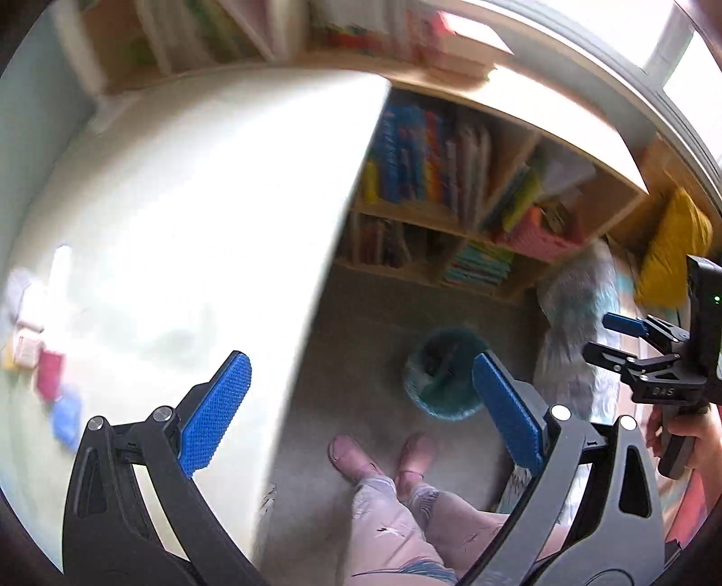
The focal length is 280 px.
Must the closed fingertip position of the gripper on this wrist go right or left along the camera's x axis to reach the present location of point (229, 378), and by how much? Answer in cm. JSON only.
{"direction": "left", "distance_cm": 4.8}

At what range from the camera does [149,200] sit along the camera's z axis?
0.726ft

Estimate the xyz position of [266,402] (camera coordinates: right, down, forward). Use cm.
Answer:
(-6.4, 8.0, 16.7)

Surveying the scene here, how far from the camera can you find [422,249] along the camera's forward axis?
1041mm

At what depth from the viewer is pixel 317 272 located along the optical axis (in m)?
0.20

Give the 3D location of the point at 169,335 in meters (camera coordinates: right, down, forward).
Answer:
(-0.150, 0.041, 0.178)

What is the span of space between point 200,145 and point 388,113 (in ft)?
1.10

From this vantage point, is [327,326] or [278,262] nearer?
[278,262]

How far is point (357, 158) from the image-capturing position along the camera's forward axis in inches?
9.54

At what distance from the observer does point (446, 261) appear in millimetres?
836

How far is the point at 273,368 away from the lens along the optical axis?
176mm

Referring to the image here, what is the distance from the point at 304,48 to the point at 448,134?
309 mm

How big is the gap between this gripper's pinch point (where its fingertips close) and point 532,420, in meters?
0.08

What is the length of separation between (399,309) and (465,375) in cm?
32.7

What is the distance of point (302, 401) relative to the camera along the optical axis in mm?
845

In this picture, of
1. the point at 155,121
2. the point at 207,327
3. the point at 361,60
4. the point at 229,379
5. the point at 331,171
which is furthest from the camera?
the point at 361,60

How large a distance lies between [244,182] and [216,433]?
21.9 centimetres

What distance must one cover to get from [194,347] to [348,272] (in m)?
0.84

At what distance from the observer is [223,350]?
178 mm

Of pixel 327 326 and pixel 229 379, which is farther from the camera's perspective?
pixel 327 326

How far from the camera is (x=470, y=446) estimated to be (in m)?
0.80

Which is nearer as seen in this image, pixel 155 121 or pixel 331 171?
pixel 331 171

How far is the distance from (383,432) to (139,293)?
84.0cm

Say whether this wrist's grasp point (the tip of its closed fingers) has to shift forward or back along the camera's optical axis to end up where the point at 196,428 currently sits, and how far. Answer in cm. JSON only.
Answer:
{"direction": "back", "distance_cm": 6.8}

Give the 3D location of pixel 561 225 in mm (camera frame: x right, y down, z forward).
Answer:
(506, -145, 564)

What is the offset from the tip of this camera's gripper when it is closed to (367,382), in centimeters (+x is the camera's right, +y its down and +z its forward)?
(2.0, 29.5, 74.7)

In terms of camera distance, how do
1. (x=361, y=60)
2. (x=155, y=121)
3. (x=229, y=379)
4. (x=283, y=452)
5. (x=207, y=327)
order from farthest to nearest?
(x=283, y=452) > (x=361, y=60) > (x=155, y=121) > (x=207, y=327) > (x=229, y=379)
